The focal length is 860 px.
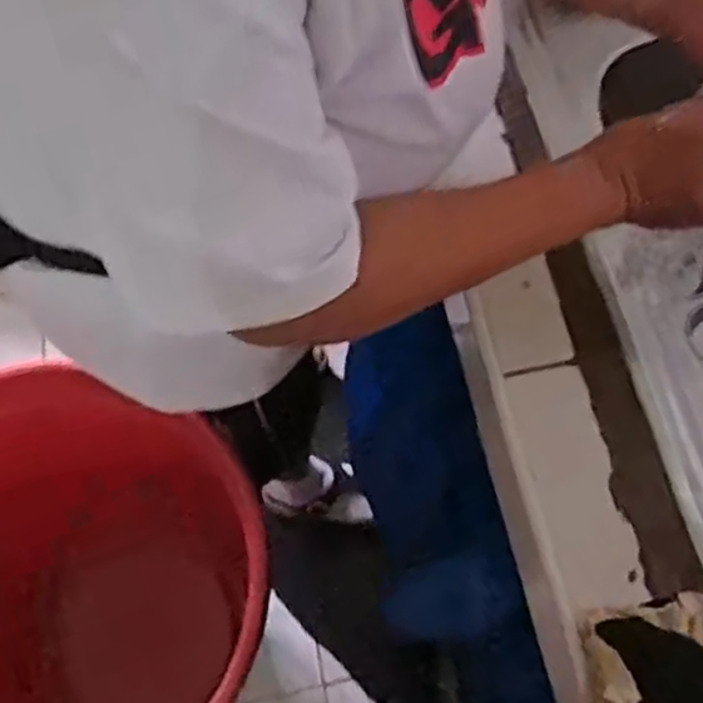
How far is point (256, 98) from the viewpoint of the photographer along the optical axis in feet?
1.220

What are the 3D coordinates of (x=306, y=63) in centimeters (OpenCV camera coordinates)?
(-2.1, -13.6, 40.4)

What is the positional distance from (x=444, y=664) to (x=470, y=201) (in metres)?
0.931

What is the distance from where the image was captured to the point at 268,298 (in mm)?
449

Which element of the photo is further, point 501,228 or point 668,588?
point 668,588

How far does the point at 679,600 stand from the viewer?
22.23 inches

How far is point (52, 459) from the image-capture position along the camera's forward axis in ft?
3.565

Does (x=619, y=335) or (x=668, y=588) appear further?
(x=619, y=335)

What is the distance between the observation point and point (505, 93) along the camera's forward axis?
0.756m

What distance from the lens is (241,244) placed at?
41.5 cm

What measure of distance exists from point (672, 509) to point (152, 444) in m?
0.739

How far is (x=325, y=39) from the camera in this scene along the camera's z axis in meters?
0.403

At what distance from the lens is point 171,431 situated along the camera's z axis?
1157 millimetres

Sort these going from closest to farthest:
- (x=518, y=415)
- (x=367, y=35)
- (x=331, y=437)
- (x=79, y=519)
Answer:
(x=367, y=35) → (x=518, y=415) → (x=79, y=519) → (x=331, y=437)

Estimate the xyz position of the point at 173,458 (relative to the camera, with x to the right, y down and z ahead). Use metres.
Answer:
(-0.240, 0.144, 1.160)

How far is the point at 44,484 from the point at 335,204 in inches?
30.45

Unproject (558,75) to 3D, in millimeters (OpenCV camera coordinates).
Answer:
(186, -248, 767)

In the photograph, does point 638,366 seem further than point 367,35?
Yes

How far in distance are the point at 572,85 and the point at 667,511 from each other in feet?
1.272

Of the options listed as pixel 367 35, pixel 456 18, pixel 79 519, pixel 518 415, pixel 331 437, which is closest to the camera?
pixel 367 35

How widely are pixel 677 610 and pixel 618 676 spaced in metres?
0.070

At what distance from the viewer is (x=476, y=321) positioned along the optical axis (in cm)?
65.2

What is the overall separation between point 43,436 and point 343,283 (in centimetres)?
73.0
